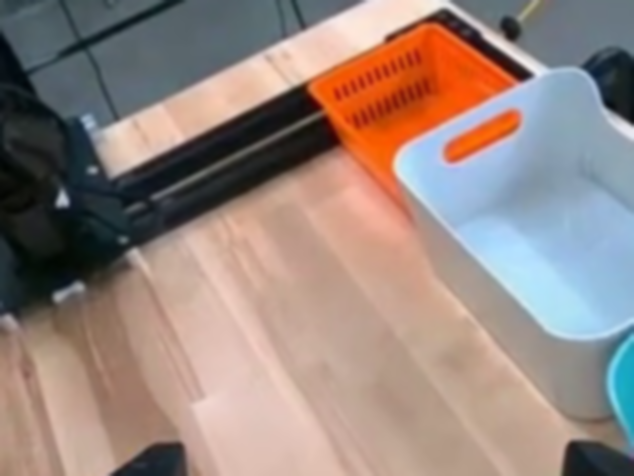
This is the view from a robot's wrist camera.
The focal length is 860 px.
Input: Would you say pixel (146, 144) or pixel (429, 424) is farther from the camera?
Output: pixel (146, 144)
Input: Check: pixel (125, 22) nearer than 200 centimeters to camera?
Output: no
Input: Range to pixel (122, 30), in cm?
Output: roughly 286.2 centimeters
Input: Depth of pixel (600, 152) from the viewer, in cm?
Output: roughly 55.9 centimeters
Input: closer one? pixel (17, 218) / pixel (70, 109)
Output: pixel (17, 218)
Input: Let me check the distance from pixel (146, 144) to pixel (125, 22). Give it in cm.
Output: roughly 226.5 centimeters
